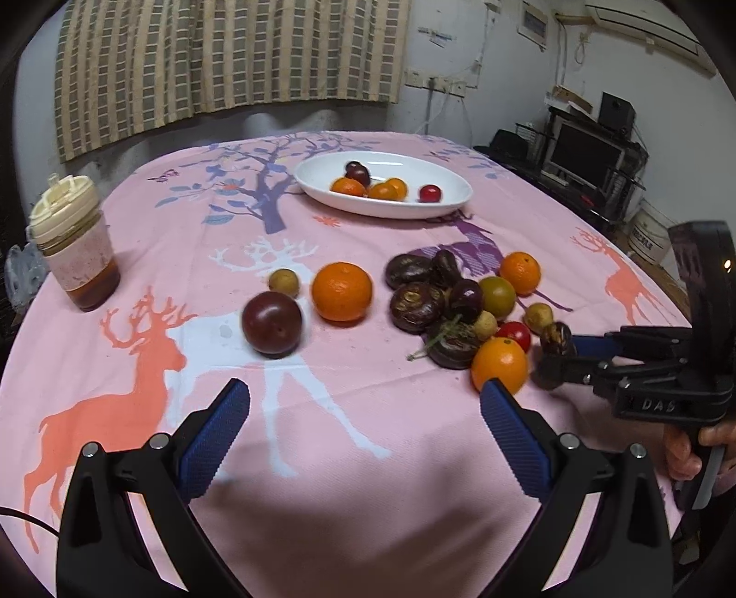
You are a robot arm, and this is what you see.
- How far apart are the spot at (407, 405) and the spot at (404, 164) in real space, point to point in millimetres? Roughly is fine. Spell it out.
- Four hundred twenty-seven millimetres
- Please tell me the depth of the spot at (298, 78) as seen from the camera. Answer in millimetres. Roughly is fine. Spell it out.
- Seven hundred eighty millimetres
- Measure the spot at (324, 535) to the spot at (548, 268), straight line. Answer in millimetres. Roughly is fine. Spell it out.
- Three hundred forty-one millimetres
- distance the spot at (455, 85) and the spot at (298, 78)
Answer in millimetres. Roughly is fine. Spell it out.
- Seven hundred fifty-seven millimetres
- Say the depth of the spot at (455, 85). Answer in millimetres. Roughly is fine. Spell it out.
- One thousand forty-two millimetres
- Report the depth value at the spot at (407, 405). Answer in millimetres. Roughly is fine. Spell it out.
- One hundred sixty-one millimetres
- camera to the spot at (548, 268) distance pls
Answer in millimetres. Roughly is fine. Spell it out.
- Two hundred ninety-two millimetres
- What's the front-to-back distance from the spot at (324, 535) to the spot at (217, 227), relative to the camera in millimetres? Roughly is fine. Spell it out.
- One hundred ninety-two millimetres
